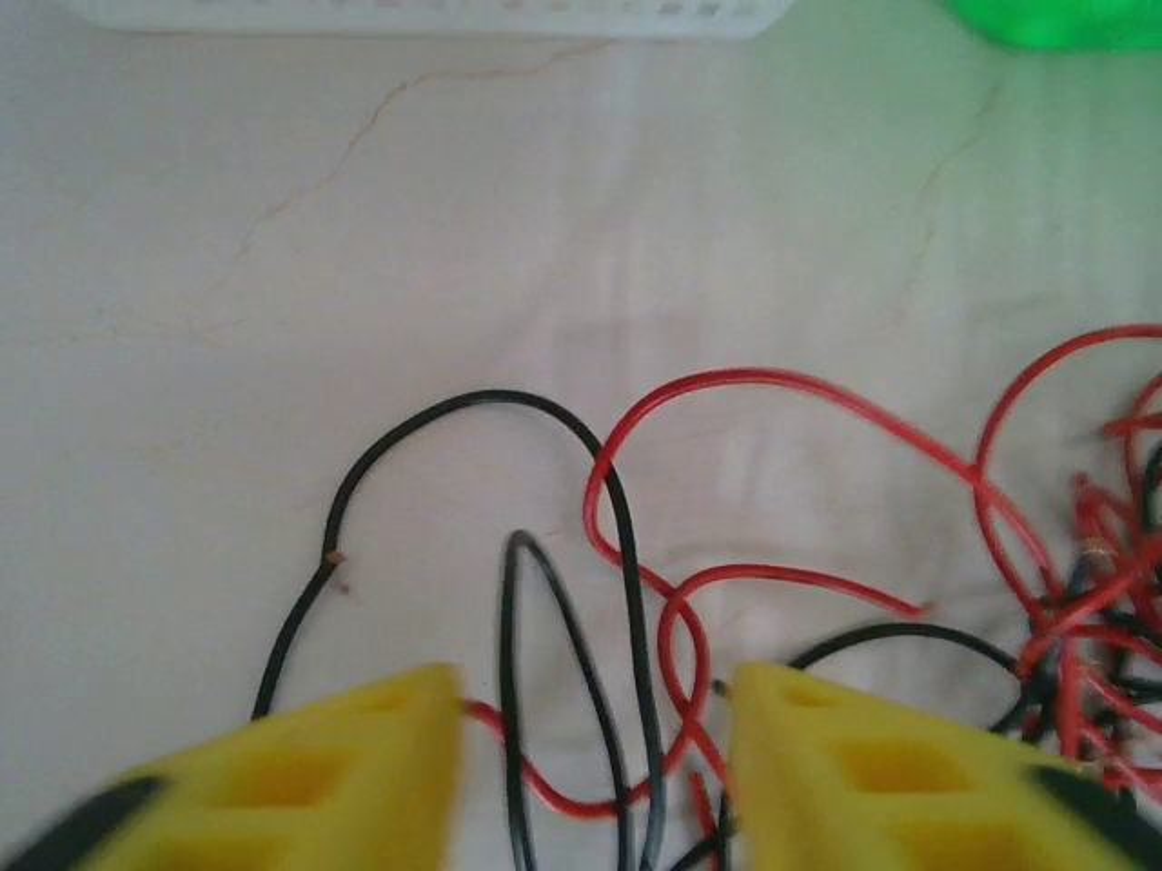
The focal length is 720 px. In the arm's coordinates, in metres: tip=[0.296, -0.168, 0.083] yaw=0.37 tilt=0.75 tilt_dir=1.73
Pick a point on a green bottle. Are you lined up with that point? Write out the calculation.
Green bottle: pixel (1099, 35)
Spot straight below the gripper: (534, 675)
Offset right in the picture ≈ 0.169 m
Offset up in the picture ≈ 0.183 m
Picture right, in the arm's axes = (cos(yaw), sin(yaw)) = (cos(0.37), sin(0.37)) = (0.932, 0.362)
Picture up, in the arm's axes = (-sin(yaw), cos(yaw)) = (-0.362, 0.932)
Move = offset right · picture right + offset up · picture up = 0.169 · (0.932, 0.362) + 0.183 · (-0.362, 0.932) = (0.091, 0.232) m
Goal = tip + move = (0.296, -0.168) + (0.091, 0.232) = (0.387, 0.064) m
Length of the move = √(0.091² + 0.232²) = 0.249 m
Lined up (within 0.02 m)? 0.249 ≥ 0.02, so no
